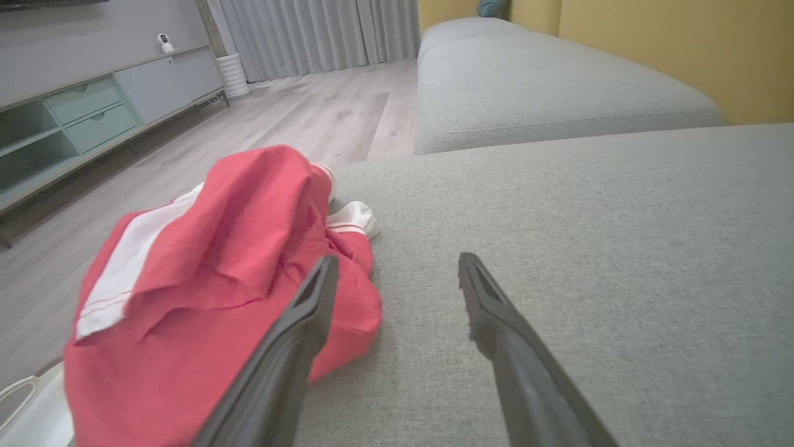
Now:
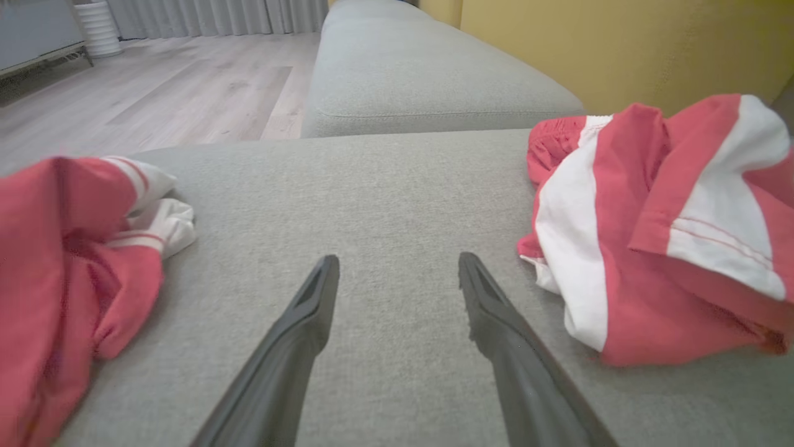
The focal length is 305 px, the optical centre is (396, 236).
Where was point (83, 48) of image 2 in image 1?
[222, 92]
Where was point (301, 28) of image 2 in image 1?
[393, 56]
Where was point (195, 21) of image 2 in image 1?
[304, 61]
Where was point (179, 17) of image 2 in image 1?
[292, 60]
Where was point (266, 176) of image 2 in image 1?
[417, 184]
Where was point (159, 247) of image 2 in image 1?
[364, 233]
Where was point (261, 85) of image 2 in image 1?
[363, 111]
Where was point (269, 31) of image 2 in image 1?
[366, 63]
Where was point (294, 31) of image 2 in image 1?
[388, 60]
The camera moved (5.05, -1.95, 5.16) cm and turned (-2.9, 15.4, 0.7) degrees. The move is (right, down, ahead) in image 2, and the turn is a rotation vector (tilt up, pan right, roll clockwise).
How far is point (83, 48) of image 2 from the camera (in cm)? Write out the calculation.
In image 1: (222, 92)
Lens distortion: too large to triangulate
Estimated depth ≈ 207.6 cm
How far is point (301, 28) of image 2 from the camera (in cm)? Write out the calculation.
In image 1: (393, 56)
Lens distortion: small
Without the rotation = (393, 56) rotated by (2.9, -15.4, -0.7) degrees = (305, 27)
Parallax in x = 305 - 301 = 4 px, too small to triangulate
Estimated depth ≈ 304.0 cm
